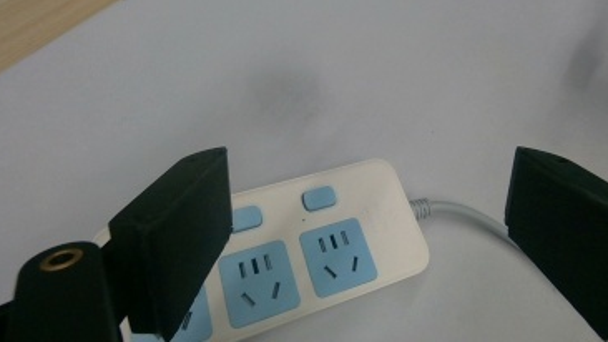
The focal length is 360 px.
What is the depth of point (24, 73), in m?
0.239
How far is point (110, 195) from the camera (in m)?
0.212
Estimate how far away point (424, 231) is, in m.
0.232
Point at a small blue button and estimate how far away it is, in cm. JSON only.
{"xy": [319, 196], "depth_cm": 20.0}
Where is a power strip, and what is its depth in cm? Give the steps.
Position in the image: (326, 243)
Edges: (261, 188), (307, 313)
Size in pixels = √((307 − 261)² + (313 − 188)²) = 133 px
Physical size ≈ 6.8 cm
Distance = focal length × physical size ÷ size in pixels = 360 × 6.8 ÷ 133 = 18.4 cm
